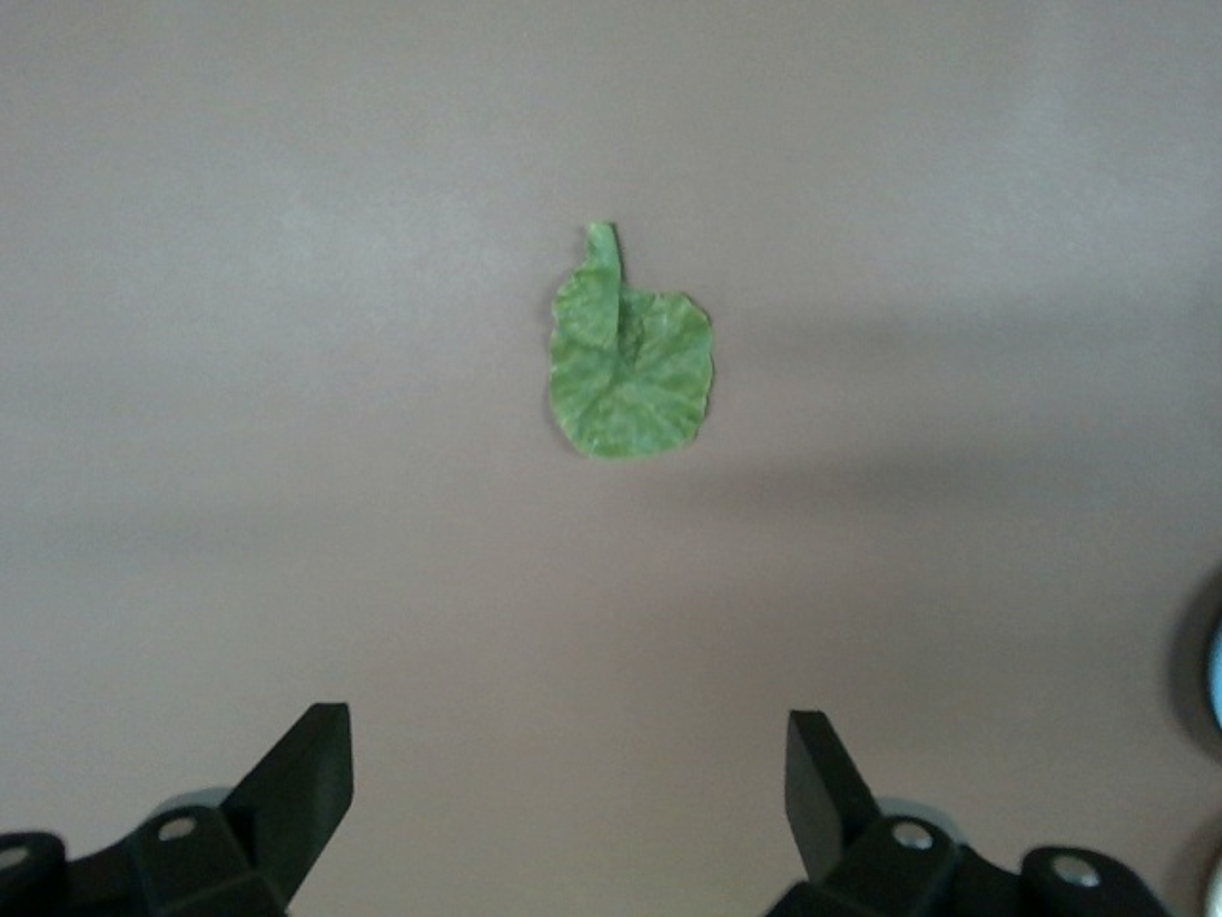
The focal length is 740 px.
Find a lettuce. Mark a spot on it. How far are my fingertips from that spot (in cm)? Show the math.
Where the fingertips would meet: at (570, 746), depth: about 16.4 cm
Lettuce: at (629, 356), depth: about 46.8 cm
Forward = object depth - fingertip depth = 46.8 - 16.4 = 30.4 cm
Right of the fingertips: about 1.8 cm
Down from the fingertips: about -13.2 cm
Total distance = sqrt(forward^2 + right^2 + down^2) = sqrt(30.4^2 + 1.8^2 + (-13.2)^2) = 33.2 cm
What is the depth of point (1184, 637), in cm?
51.1
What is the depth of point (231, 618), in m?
0.52
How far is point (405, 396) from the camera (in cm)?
48.0
